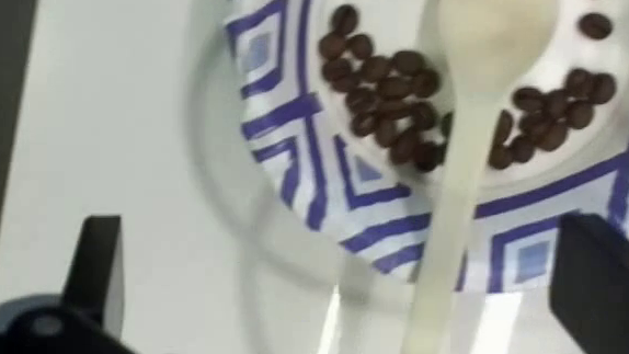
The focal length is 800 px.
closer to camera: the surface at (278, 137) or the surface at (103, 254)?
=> the surface at (103, 254)
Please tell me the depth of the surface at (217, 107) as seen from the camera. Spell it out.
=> twenty-eight centimetres
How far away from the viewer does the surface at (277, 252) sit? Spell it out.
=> twenty-nine centimetres
